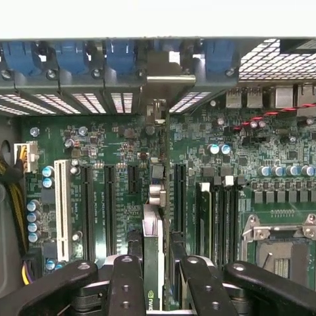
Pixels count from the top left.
1. Give me the range from the camera to the motherboard at x=236, y=165. (Unit: mm) Roughly is fine.
I'd say 238 mm.
2. What's the distance to the gpu at x=151, y=231 from the camera position in mm? Roughly is fine.
It's about 143 mm away.
3. Now determine: the spot at x=31, y=280 or the spot at x=245, y=109, which is farther from the camera?
The spot at x=245, y=109 is the more distant one.
4. Calculate the distance from the motherboard at x=236, y=165 to the gpu at x=151, y=231. (Unit: mm) Roughly is fine.
Just about 125 mm.
